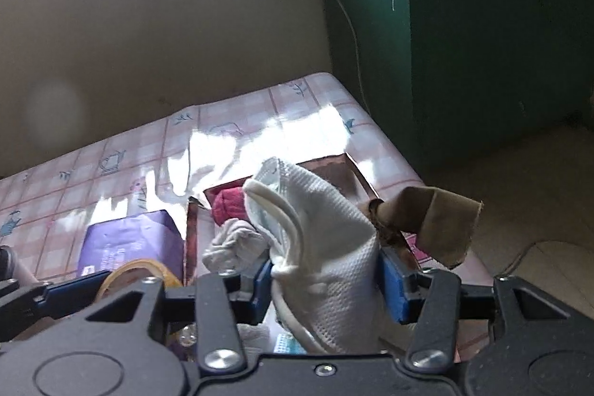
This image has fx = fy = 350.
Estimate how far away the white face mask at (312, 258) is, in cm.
12.5
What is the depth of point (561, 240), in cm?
75.7
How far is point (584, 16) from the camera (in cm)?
76.0
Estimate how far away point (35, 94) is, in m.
0.901
